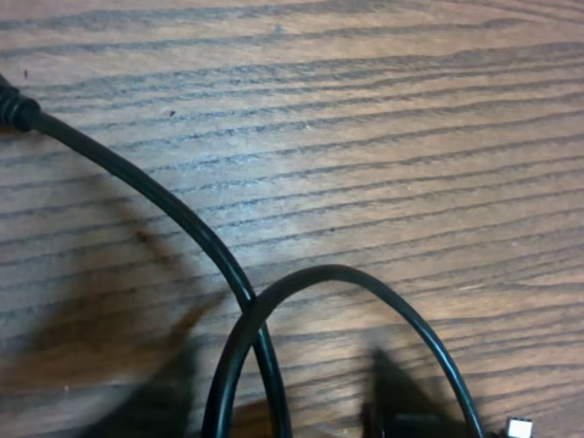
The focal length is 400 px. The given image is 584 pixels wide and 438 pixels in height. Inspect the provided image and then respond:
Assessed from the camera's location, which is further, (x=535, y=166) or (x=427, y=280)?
(x=535, y=166)

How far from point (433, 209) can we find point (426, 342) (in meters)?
0.051

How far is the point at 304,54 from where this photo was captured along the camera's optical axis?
0.477 ft

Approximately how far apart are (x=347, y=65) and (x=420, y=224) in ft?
0.223

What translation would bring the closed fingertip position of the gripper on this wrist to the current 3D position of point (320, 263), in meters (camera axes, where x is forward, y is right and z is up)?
(0.045, 0.012, 0.018)

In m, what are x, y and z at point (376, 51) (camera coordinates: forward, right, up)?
(0.156, 0.033, 0.066)

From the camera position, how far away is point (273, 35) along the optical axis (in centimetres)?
14.2

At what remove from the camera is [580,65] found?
0.196 metres

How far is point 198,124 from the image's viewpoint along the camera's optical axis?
0.427 feet

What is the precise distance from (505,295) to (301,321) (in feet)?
0.306

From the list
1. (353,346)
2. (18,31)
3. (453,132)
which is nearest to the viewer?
(18,31)

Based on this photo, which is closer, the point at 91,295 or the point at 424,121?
the point at 91,295

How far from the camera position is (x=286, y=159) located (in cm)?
14.0

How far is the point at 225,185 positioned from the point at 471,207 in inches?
4.05

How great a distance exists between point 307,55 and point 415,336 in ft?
0.372

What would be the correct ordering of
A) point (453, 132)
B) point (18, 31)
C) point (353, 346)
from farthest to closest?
point (453, 132) > point (353, 346) > point (18, 31)

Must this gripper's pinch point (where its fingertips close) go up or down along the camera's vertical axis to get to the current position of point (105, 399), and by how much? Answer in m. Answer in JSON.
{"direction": "down", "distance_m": 0.019}

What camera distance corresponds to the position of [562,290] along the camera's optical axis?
17.9 cm

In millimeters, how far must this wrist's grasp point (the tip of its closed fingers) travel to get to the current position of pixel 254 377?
40

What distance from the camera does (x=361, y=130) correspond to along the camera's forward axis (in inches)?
5.93

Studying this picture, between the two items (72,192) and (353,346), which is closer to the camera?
(72,192)

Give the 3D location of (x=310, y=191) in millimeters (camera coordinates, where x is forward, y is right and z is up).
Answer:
(142, 7, 10)

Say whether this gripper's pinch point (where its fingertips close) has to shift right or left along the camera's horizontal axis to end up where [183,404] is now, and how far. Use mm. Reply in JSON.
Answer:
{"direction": "left", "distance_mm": 19}

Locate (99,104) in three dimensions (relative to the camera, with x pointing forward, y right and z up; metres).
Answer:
(0.120, -0.059, 0.035)

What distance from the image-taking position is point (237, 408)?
0.416ft

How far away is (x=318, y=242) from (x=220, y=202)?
37 mm

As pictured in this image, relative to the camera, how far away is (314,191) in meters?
0.142
